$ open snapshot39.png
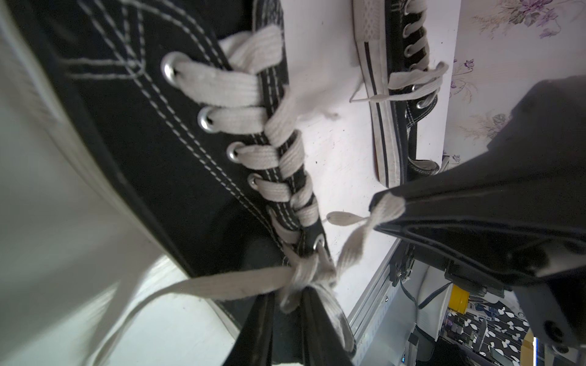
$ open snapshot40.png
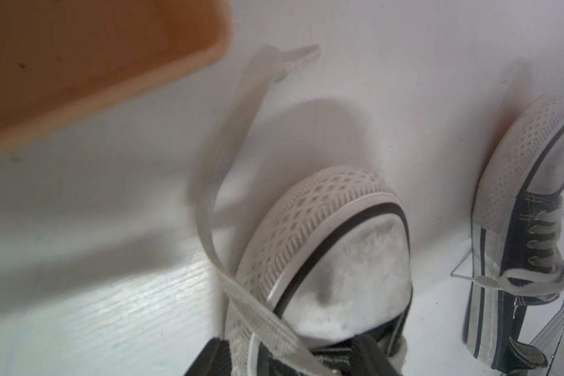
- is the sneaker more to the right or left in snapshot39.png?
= left
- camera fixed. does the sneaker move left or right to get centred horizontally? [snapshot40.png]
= left
